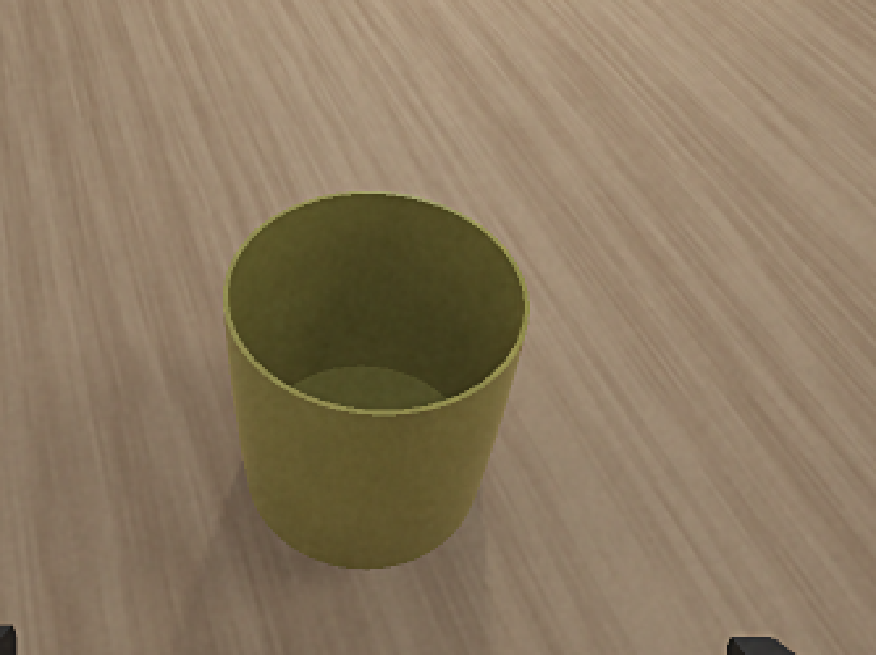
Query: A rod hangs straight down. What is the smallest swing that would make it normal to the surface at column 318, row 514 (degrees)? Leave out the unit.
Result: 87
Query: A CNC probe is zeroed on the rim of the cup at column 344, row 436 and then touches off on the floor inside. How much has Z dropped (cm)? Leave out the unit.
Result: 7.8
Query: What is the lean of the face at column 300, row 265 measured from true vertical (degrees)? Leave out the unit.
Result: 1
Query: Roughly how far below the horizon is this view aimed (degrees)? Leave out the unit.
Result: 48
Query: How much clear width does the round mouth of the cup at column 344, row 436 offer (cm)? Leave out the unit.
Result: 8.0
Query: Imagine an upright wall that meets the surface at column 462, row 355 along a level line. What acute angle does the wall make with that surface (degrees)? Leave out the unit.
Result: 3
